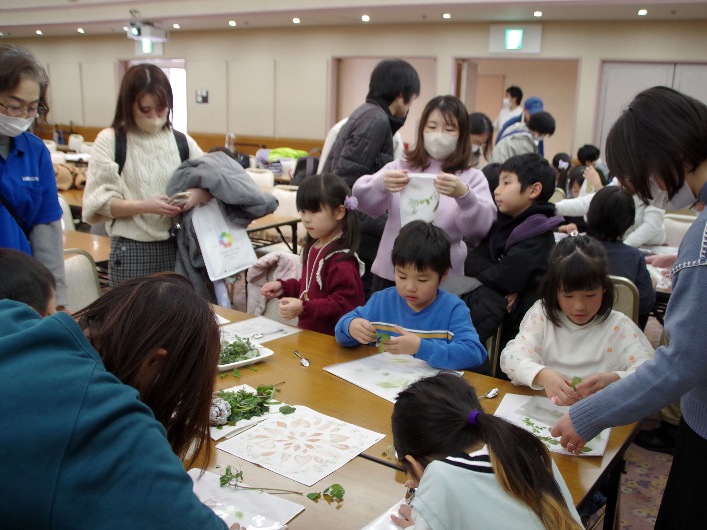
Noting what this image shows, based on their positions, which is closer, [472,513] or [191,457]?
[472,513]

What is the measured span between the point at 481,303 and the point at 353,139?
3.31ft

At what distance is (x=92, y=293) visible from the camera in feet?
8.76

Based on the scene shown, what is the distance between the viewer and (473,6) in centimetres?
771

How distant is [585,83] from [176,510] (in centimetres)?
899

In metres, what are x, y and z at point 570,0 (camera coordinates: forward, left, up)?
(6.96, -2.62, 3.20)

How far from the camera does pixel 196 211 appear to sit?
2.60 metres

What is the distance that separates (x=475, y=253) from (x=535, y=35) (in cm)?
706

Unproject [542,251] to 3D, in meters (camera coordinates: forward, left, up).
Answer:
(2.33, -0.77, 0.05)

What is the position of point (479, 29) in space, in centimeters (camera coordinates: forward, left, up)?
(887, -194, 363)

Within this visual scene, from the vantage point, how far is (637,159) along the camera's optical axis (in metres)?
1.20

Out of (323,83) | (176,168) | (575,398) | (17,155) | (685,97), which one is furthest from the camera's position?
(323,83)

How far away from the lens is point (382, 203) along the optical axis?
2540 mm

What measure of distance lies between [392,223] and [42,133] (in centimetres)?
1405

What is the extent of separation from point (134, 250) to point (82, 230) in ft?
11.5

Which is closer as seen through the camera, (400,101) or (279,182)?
(400,101)

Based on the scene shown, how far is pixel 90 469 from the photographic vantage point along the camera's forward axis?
2.24ft

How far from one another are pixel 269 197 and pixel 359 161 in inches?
18.7

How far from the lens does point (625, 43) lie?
810 cm

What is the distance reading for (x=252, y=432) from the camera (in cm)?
143

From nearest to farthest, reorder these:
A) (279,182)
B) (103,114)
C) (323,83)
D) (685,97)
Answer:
1. (685,97)
2. (279,182)
3. (323,83)
4. (103,114)

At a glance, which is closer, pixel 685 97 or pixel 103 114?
pixel 685 97

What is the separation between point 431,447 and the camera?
109 cm
